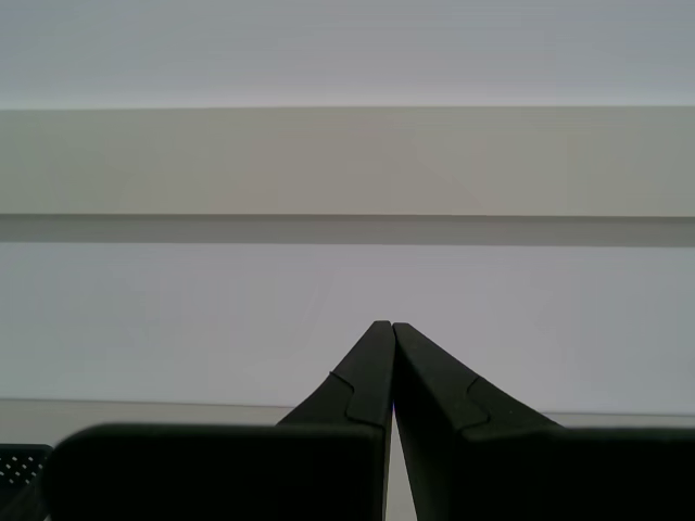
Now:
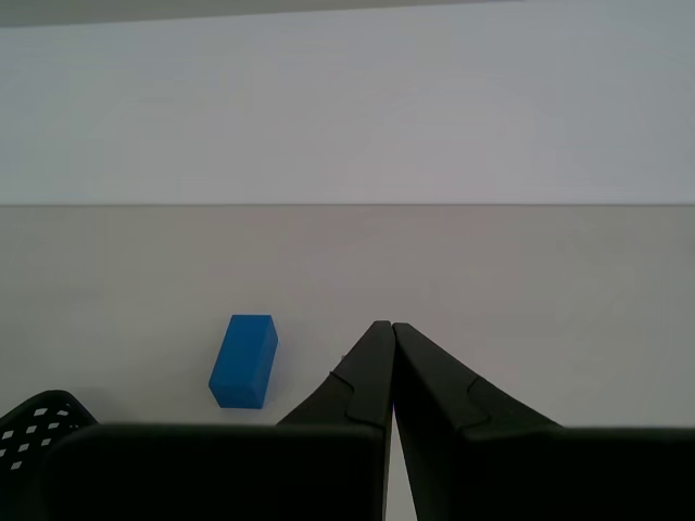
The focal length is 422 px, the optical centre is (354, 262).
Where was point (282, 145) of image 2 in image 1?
[253, 349]
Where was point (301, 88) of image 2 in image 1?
[275, 301]
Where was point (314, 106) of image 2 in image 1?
[286, 317]
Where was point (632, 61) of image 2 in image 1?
[554, 292]
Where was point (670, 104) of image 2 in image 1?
[592, 326]
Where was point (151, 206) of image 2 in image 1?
[112, 402]
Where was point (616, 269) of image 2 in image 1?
hidden
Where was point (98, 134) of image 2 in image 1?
[77, 330]
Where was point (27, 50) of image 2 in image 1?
[36, 259]
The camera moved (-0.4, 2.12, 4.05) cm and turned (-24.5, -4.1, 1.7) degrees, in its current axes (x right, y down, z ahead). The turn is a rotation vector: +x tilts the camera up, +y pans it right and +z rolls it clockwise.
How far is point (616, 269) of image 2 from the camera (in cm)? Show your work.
Same point in image 1: hidden, so can't triangulate
Depth ≈ 45.9 cm
